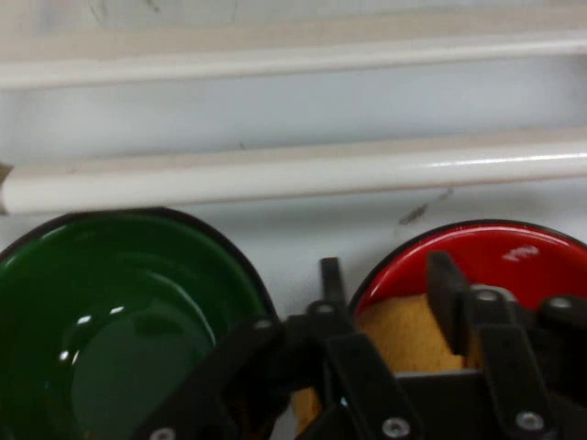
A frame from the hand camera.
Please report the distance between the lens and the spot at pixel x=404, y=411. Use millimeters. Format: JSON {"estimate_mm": 94}
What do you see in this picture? My black gripper is over a red bowl holding a tan-brown object, with a green bowl to the left and two white bars running across a pale surface above them.
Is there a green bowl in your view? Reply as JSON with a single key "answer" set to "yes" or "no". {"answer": "yes"}
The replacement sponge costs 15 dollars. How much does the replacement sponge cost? 15 dollars
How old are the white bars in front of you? I can't tell how old the bars are from a photo.
